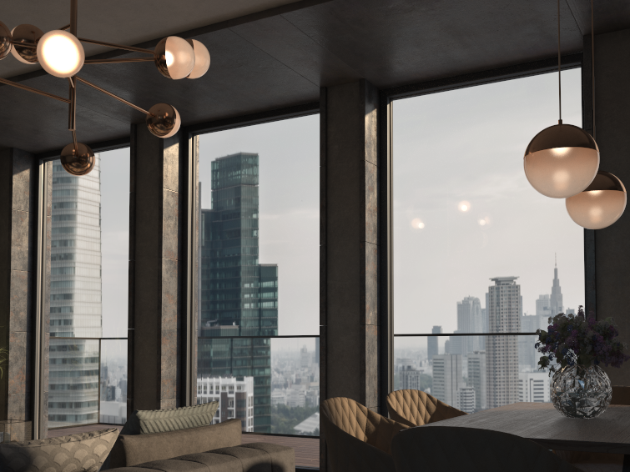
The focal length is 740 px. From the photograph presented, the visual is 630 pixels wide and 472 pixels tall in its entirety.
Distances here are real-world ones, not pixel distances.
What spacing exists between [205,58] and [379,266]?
2275 mm

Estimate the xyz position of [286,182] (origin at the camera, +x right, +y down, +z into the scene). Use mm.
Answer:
(-231, -434, 6125)

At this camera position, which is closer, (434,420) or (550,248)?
(434,420)

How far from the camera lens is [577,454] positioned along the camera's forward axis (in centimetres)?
352

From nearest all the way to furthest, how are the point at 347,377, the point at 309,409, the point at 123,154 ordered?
the point at 347,377, the point at 309,409, the point at 123,154

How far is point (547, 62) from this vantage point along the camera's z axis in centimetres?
514

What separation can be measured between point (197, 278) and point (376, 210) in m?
1.83

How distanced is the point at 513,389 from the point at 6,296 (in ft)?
16.3

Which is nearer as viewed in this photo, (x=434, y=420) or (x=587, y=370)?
(x=587, y=370)

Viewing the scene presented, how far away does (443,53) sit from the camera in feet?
16.7

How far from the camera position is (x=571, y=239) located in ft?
16.2

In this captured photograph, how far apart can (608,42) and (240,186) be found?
305 cm

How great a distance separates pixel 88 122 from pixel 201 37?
7.06ft

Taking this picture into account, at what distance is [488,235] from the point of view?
5.21 m

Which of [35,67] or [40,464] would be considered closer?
[40,464]

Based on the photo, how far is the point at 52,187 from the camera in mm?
7515

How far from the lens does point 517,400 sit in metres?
4.94

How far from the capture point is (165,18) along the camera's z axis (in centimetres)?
473

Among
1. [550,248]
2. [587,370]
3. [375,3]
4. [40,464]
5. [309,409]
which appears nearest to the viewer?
[40,464]

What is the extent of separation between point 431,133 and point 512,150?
0.63 metres

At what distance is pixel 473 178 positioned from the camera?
533cm

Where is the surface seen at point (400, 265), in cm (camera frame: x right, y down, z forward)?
(64, 22, 551)

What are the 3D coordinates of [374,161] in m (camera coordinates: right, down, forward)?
(0.44, -0.55, 5.58)
